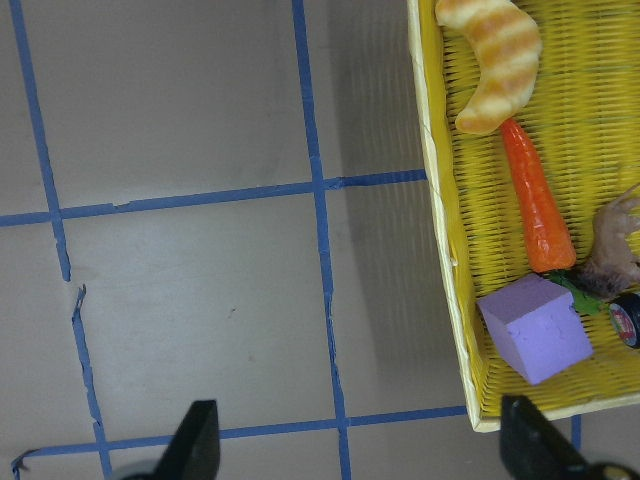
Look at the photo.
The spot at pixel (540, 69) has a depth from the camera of forty centimetres.
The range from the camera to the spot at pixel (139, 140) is forty-one centimetres.
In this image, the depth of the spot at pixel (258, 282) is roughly forty-four centimetres.
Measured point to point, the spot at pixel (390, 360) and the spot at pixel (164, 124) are thirty centimetres apart.
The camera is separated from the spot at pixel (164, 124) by forty-one centimetres.
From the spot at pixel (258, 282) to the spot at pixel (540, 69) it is thirty-one centimetres.
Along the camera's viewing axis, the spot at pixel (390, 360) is forty-five centimetres out.
